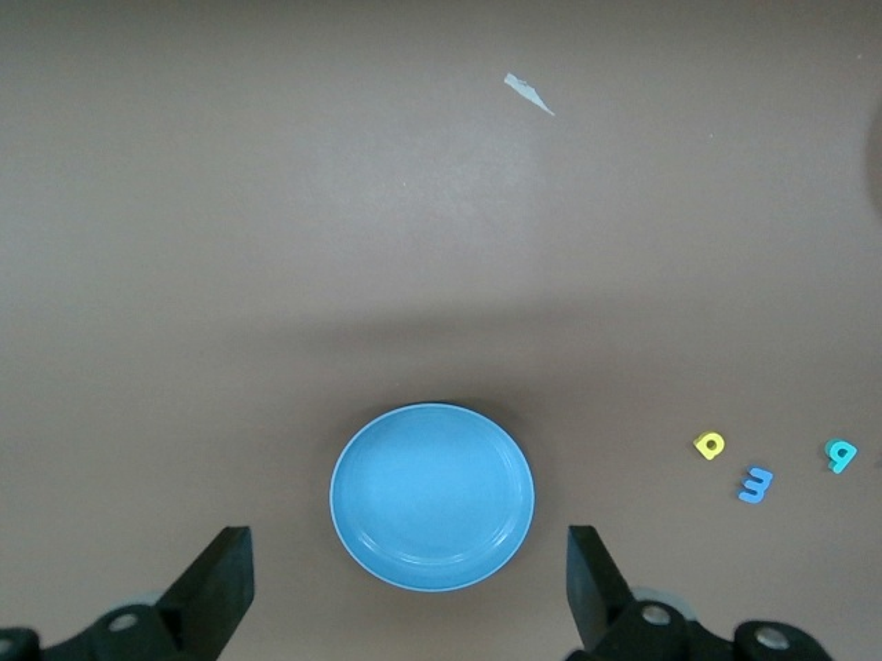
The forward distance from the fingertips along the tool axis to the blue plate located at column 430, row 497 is 36.2 cm.
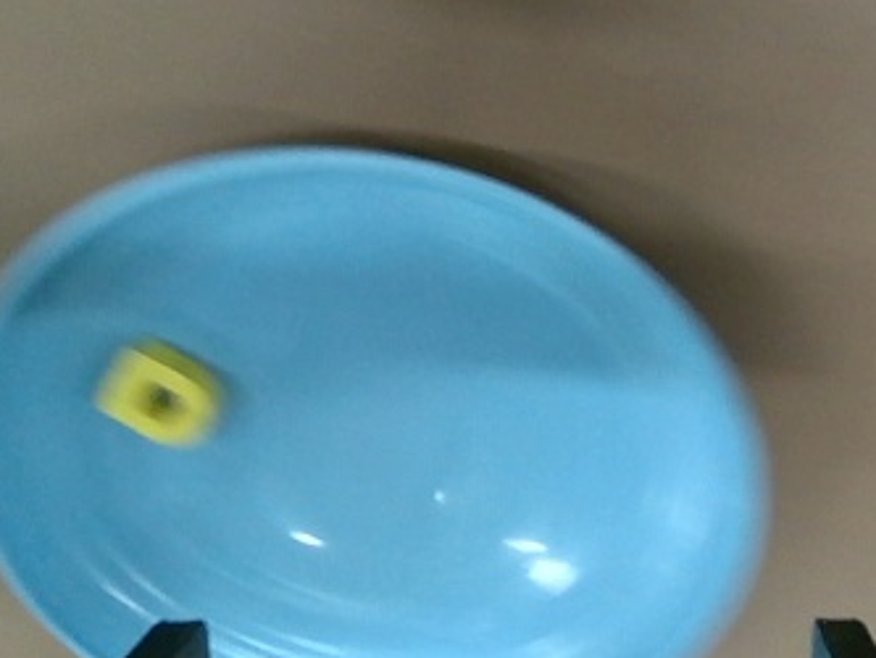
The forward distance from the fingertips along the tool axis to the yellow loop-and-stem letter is 9.8 cm.
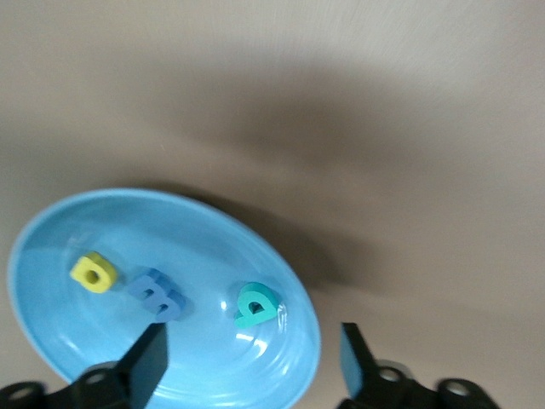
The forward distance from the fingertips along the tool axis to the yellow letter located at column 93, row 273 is 5.7 cm.
